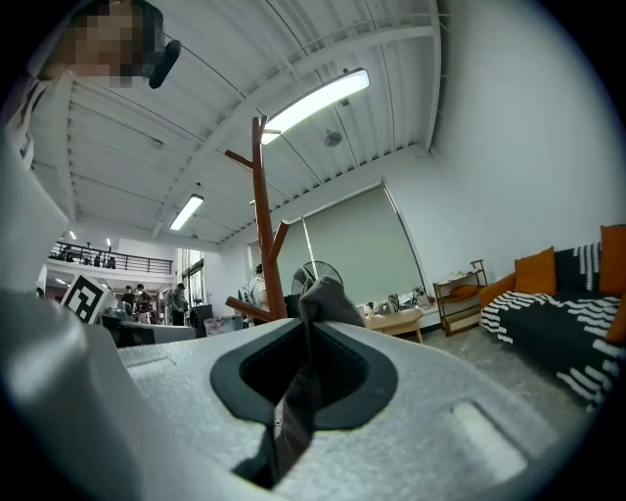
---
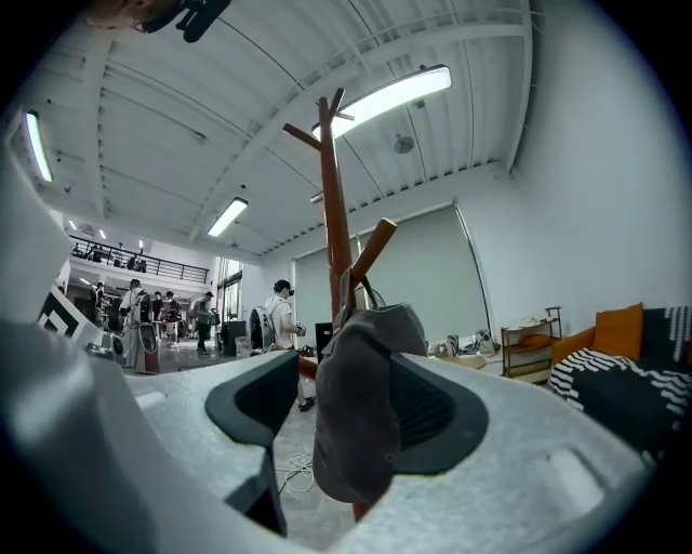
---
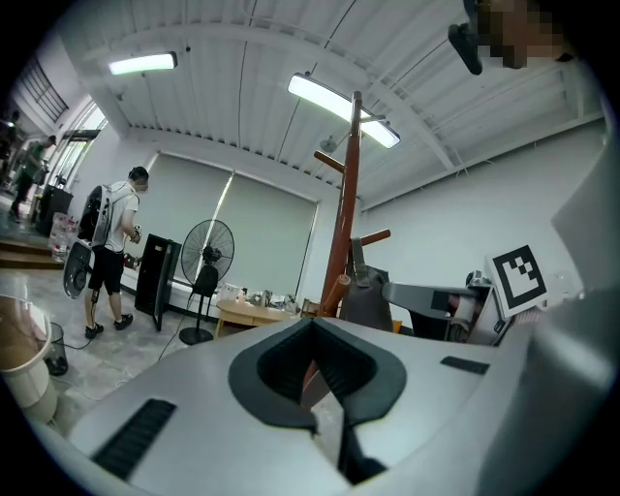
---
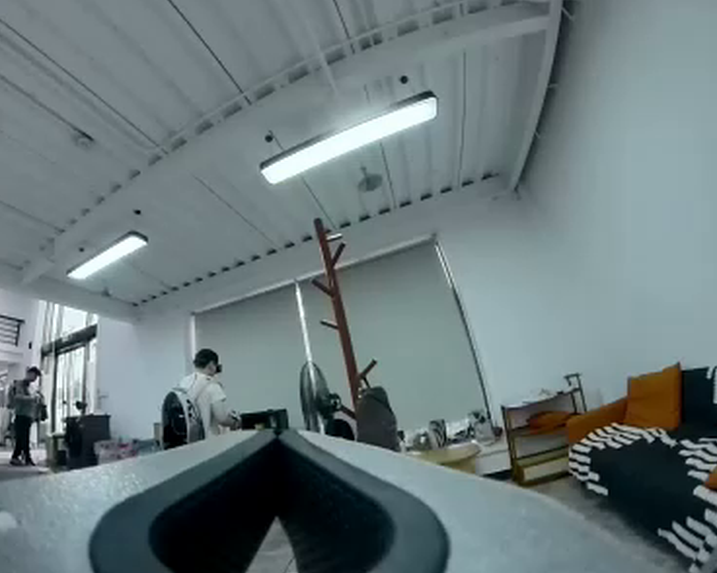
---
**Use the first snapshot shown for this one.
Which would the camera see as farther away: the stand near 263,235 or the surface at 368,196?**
The surface at 368,196

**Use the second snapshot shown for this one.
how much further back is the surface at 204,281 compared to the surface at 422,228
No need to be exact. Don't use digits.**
Three hundred thirty-five centimetres

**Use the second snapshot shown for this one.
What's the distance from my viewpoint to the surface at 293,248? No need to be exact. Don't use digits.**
Three hundred fifty-nine centimetres

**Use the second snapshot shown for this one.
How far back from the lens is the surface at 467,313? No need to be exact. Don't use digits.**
One hundred ninety centimetres

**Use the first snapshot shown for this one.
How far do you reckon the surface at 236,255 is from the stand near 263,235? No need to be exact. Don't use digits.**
Three hundred ninety centimetres

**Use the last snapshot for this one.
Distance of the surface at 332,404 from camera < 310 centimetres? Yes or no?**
Yes

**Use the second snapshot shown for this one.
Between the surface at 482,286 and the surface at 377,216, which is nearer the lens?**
The surface at 482,286

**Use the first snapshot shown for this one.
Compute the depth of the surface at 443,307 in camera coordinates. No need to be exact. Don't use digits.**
One hundred forty-nine centimetres

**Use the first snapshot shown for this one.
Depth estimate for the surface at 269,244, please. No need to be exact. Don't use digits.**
Thirty centimetres

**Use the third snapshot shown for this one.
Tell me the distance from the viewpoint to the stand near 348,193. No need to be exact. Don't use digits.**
Twenty-eight centimetres

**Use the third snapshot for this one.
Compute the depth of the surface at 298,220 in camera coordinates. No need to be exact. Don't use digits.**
Two hundred seventy-seven centimetres

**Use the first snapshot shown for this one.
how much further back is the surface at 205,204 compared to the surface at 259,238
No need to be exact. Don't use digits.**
Two hundred seven centimetres

